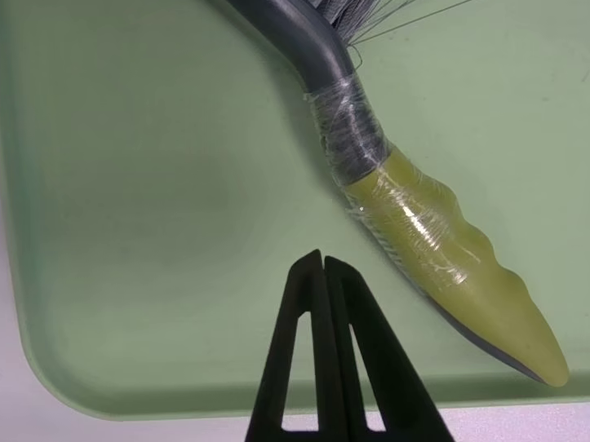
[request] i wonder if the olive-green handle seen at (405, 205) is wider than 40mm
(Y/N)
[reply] N
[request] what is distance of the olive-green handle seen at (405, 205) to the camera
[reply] 16.5cm
